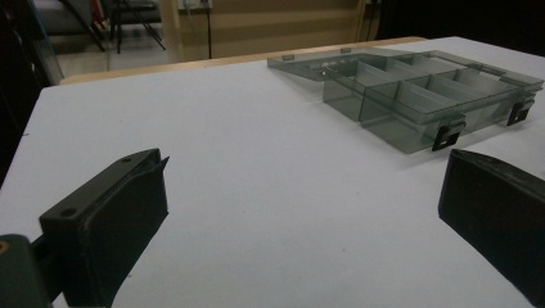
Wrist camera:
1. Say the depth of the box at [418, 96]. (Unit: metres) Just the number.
0.269
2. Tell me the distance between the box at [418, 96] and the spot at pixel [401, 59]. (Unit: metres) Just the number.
0.114
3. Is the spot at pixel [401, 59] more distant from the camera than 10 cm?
Yes.
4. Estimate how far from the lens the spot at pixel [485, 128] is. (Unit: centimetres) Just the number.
29.1
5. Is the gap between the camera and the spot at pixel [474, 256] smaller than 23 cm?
Yes.
